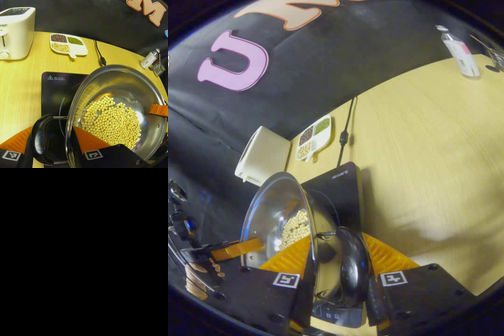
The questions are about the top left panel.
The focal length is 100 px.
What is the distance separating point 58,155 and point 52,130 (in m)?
0.07

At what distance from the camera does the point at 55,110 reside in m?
0.19

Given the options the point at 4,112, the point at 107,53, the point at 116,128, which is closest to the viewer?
the point at 4,112

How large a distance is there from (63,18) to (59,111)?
0.43 metres

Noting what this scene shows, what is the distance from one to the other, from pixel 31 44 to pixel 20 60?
0.348 feet

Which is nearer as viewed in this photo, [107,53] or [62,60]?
[62,60]

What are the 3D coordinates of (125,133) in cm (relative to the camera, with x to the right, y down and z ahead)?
(12.1, 14.3, 22.0)

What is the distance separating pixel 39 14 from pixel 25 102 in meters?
0.41

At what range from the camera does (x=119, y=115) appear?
24.1cm

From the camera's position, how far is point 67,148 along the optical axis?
96 mm

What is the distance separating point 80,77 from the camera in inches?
10.23

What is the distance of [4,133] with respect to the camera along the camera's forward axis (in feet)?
0.45

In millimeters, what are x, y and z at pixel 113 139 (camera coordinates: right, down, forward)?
(84, 148, 203)

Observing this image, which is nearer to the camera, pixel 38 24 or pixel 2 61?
pixel 2 61

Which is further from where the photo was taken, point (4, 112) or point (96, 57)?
point (96, 57)

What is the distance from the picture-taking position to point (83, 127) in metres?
0.19

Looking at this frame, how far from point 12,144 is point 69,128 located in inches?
2.85

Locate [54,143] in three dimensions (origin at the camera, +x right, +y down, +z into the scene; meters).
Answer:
(-0.049, 0.135, 0.159)

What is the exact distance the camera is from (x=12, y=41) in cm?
18.2

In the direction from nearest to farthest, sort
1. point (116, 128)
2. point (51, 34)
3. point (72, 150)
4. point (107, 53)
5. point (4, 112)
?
point (72, 150) → point (4, 112) → point (116, 128) → point (51, 34) → point (107, 53)

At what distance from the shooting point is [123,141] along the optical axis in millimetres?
204

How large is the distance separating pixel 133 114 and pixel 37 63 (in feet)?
1.11

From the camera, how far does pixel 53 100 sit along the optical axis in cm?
19.9
